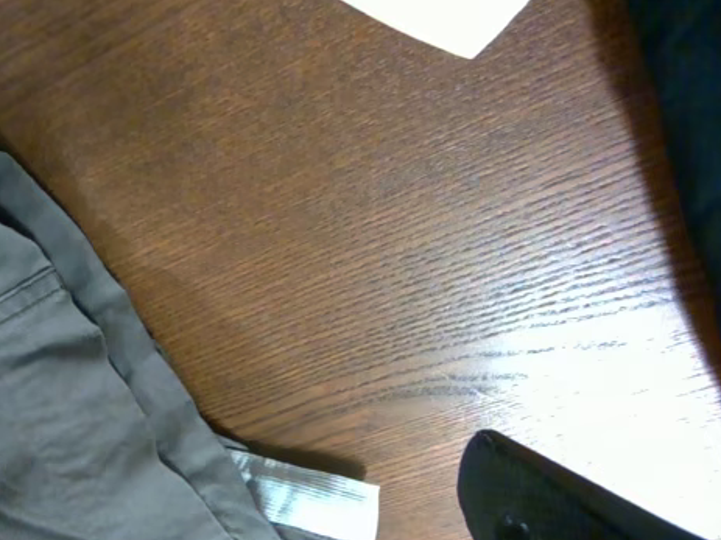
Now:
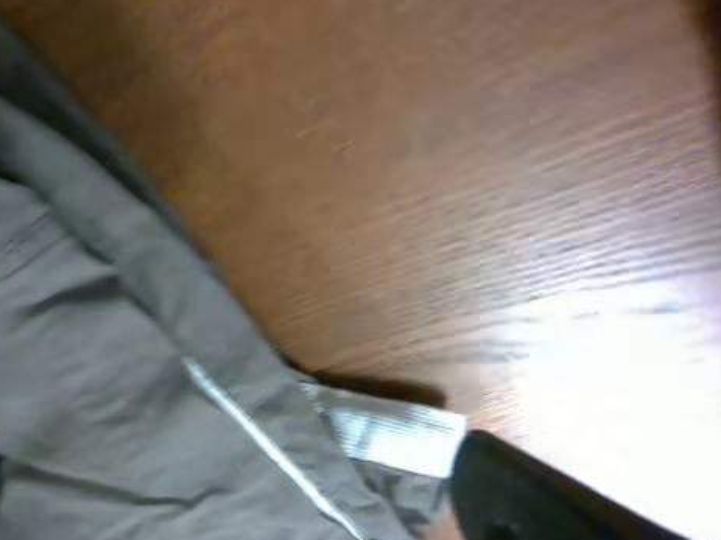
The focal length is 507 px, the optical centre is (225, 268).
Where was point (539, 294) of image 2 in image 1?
[497, 331]
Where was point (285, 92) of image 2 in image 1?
[252, 153]
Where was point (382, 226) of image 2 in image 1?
[346, 272]
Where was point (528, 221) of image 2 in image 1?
[481, 265]
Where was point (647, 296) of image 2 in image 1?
[596, 331]
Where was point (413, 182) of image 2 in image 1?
[373, 232]
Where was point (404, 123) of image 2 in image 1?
[361, 179]
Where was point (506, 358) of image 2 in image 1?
[471, 392]
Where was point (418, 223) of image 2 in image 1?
[379, 268]
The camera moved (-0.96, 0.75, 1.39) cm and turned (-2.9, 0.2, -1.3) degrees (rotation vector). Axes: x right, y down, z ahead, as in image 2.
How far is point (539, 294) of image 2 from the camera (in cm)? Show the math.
Match in image 1: (497, 331)
Lens distortion: small
With the camera's turn undone = (497, 331) rotated by (2.9, -0.2, 1.3) degrees = (492, 311)
Shift in x = 492 - 539 = -47 px
Pixels from centre = 492 - 225 = 267 px
Depth = (focal length * move right - pixels from centre * move ahead) / shift = (507 * (-0.96) - 267 * 1.39) / (-47) = (-486.72 - 371.13) / (-47) = -857.85 / (-47) = 18.3 cm
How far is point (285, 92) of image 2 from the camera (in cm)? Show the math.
Match in image 1: (252, 153)
Lens distortion: small
With the camera's turn undone = (252, 153) rotated by (2.9, -0.2, 1.3) degrees = (253, 126)
Shift in y = 126 - 92 = 34 px
Pixels from centre = 126 - 268 = -142 px
Depth = (focal length * move down - pixels from centre * move ahead) / shift = (507 * 0.75 - (-142) * 1.39) / 34 = (380.25 - (-197.38)) / 34 = 577.63 / 34 = 17.0 cm
